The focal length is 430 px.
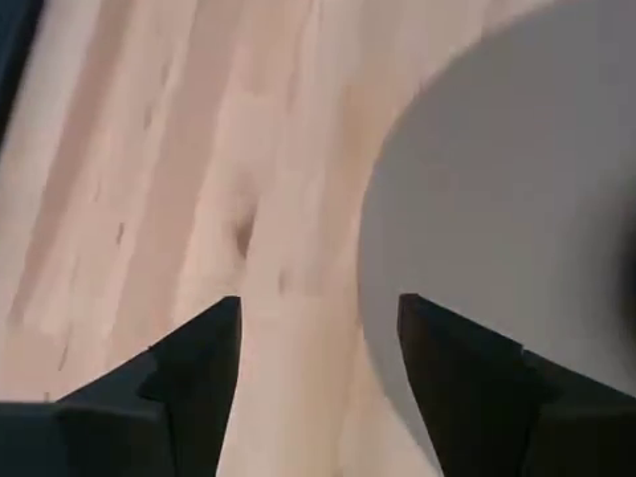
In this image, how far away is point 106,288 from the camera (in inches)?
12.21

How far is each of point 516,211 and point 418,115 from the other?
0.092m

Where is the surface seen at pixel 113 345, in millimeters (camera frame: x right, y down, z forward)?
(-151, 79, 303)

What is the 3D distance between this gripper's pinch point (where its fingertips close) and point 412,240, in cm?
19.6

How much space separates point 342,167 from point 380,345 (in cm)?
12.5

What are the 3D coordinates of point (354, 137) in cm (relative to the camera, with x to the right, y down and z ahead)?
(2.5, -7.2, 31.0)

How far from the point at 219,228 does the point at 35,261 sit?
15.3 centimetres

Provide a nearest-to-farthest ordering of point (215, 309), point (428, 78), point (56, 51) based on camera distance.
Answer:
1. point (215, 309)
2. point (428, 78)
3. point (56, 51)

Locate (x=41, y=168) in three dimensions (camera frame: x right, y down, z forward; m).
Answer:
(-0.225, -0.057, 0.331)

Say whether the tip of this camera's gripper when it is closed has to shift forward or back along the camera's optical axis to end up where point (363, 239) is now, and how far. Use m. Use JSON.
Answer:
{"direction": "forward", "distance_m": 0.188}

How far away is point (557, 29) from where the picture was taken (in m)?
0.308

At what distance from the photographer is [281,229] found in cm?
30.4

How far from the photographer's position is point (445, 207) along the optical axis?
0.971 ft

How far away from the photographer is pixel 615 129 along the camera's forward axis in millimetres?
294

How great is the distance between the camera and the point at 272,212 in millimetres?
307

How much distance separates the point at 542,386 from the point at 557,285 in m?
0.248

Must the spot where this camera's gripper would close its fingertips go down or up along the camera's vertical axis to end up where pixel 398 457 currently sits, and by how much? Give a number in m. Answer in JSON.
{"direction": "down", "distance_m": 0.119}

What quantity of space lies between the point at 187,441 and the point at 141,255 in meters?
0.274

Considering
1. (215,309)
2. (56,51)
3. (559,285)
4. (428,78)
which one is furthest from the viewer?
(56,51)

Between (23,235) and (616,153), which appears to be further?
(23,235)

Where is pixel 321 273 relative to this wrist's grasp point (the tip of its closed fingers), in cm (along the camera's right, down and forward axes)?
(0.1, 0.4, 18.7)

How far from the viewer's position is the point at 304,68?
12.68 inches

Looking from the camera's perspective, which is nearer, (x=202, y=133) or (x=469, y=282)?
(x=469, y=282)

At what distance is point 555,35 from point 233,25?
0.762ft

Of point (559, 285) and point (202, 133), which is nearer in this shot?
point (559, 285)

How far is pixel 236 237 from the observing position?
307mm

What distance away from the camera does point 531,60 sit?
0.306m
